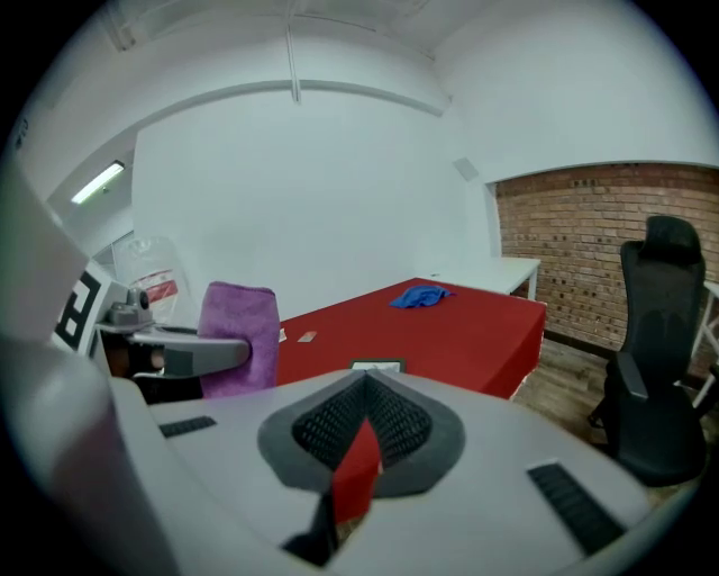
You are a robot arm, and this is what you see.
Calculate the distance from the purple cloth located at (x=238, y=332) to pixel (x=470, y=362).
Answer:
468 mm
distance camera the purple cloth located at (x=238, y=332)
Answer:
133 mm
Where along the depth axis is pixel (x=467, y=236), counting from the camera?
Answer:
1391 mm
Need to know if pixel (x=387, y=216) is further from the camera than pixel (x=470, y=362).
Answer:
yes
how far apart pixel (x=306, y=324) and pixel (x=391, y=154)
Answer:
1208 mm
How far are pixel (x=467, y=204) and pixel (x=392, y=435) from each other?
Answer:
1821 mm
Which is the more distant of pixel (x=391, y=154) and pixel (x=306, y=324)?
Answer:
pixel (x=391, y=154)
